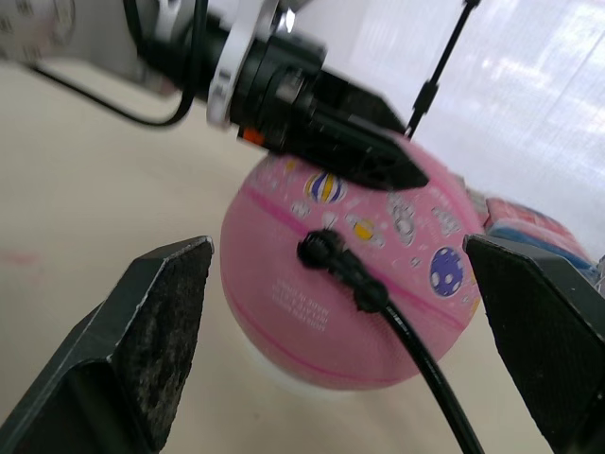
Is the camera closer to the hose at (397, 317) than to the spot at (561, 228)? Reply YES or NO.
YES.
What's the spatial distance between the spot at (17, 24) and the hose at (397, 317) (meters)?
Estimated: 0.206 m.
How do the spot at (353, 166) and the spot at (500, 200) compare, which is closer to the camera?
The spot at (353, 166) is closer.
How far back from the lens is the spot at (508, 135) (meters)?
The depth is 0.699 m.
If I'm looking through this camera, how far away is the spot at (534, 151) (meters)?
Maybe 0.681 m.
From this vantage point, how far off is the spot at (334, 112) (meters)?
0.171 m.
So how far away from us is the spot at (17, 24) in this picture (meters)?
Its depth is about 0.156 m.
